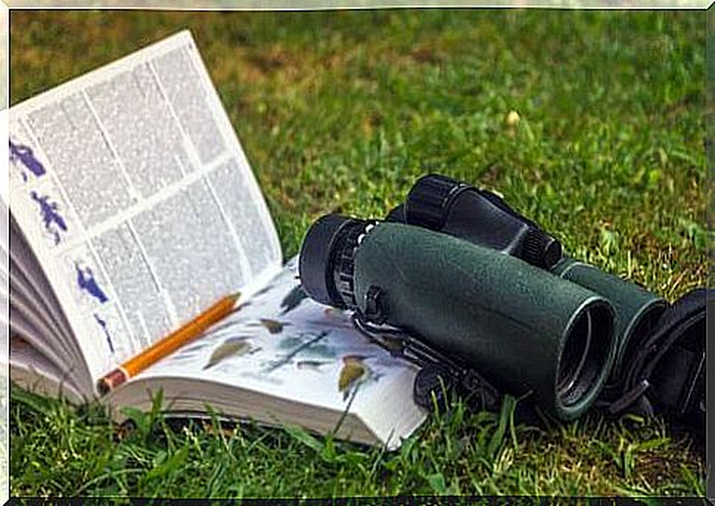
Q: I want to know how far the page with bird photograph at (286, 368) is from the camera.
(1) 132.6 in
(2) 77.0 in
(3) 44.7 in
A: 3
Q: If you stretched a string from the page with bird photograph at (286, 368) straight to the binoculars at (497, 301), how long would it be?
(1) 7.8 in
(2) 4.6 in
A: 2
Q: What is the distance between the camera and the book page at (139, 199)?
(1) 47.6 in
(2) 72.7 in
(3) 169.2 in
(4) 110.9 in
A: 1
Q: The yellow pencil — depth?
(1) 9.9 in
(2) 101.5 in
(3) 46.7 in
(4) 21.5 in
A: 3
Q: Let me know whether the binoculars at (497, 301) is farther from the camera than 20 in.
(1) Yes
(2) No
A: 1
